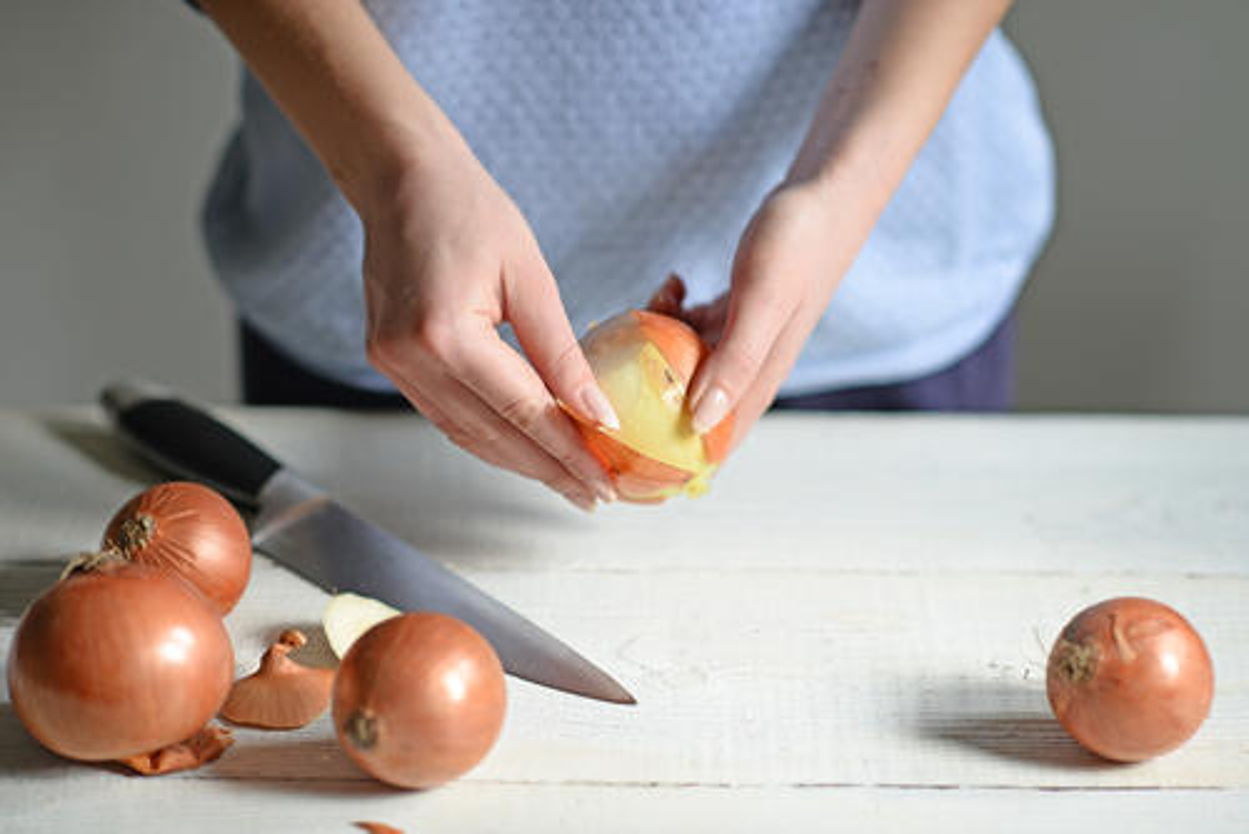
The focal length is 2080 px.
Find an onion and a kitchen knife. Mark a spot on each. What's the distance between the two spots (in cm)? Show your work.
Onion: at (650, 408), depth ≈ 83.8 cm
Kitchen knife: at (335, 538), depth ≈ 90.5 cm
Gap in the image plane ≈ 14.8 cm
Depth gap = 90.5 − 83.8 = 6.7 cm
Total distance = √(gap in the image plane² + depth gap²) = √(14.8² + 6.7²) = 16.2 cm
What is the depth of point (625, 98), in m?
0.986
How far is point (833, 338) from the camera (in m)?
1.060
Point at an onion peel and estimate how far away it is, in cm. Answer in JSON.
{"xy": [183, 752], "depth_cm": 76.8}
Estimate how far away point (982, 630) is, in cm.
86.4
